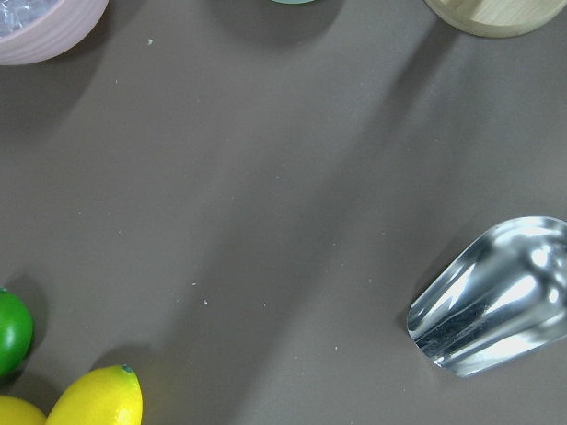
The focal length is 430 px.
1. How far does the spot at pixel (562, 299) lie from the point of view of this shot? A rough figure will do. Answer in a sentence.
Its depth is about 0.34 meters.
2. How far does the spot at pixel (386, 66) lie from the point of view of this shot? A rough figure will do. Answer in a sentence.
Its depth is about 0.39 meters.
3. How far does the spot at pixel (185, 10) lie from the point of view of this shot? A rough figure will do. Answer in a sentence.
Its depth is about 0.40 meters.
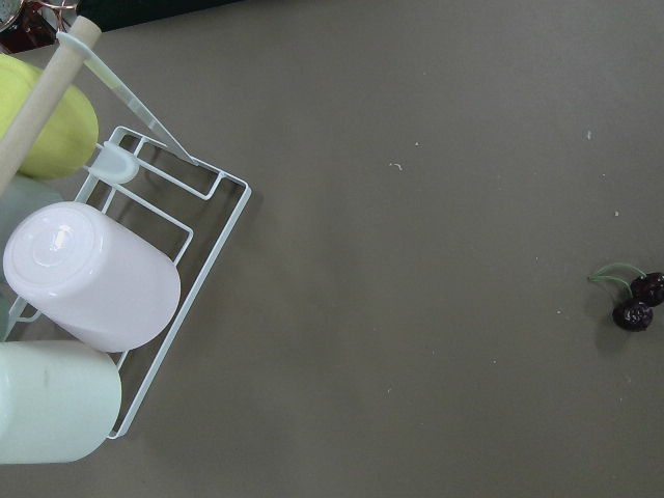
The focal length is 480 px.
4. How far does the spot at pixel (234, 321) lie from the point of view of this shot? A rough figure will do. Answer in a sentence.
Its depth is about 0.39 meters.
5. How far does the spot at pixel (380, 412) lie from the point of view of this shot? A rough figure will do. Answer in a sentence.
Its depth is about 0.38 meters.
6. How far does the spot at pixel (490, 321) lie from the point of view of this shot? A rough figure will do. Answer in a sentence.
Its depth is about 0.38 meters.
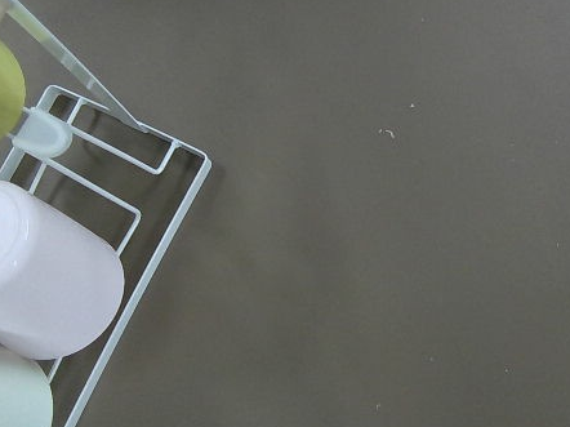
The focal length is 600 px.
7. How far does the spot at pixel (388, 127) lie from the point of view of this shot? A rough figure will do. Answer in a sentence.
Its depth is about 0.42 meters.
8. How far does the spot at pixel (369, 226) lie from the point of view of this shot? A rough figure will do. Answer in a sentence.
Its depth is about 0.41 meters.
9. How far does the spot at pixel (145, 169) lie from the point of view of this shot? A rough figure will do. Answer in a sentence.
Its depth is about 0.43 meters.
